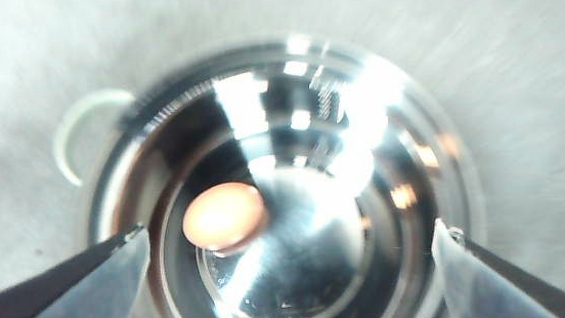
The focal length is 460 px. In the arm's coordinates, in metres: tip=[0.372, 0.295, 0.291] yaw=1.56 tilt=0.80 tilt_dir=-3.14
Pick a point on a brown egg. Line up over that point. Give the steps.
Brown egg: at (226, 214)
Where the gripper would land: (301, 311)
Gap right in the picture ~ -0.052 m
Gap up in the picture ~ 0.056 m
Picture right, in the arm's axes = (cos(yaw), sin(yaw)) = (cos(1.56), sin(1.56)) = (0.011, 1.000)
Picture up, in the arm's axes = (-sin(yaw), cos(yaw)) = (-1.000, 0.011)
Move = gap right * picture right + gap up * picture up = -0.052 * (0.011, 1.000) + 0.056 * (-1.000, 0.011) = (-0.057, -0.051) m
New position = tip + move = (0.372, 0.295) + (-0.057, -0.051) = (0.315, 0.244) m
Length of the move = sqrt((-0.057)**2 + (-0.051)**2) = 0.076 m
Lined up before moving (within 0.02 m)? 0.076 >= 0.02, so no
